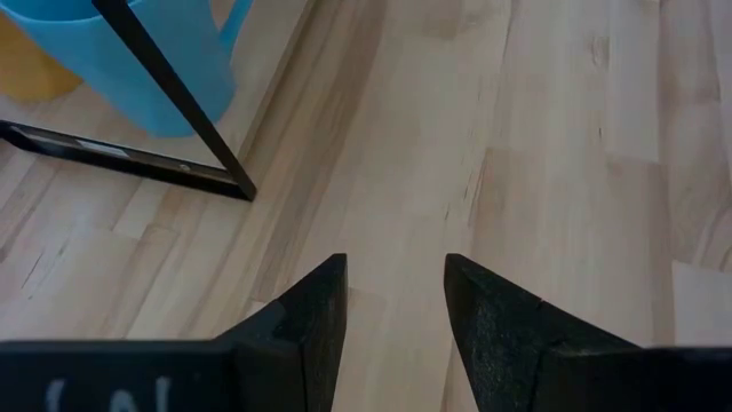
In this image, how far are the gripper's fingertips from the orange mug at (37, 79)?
29.1 centimeters.

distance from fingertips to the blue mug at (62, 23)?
17.6 centimeters.

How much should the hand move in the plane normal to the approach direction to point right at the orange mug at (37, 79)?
Left by 23.4 centimeters; up by 5.4 centimeters.

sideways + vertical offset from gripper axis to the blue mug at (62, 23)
Left by 14.0 centimeters; up by 7.7 centimeters.

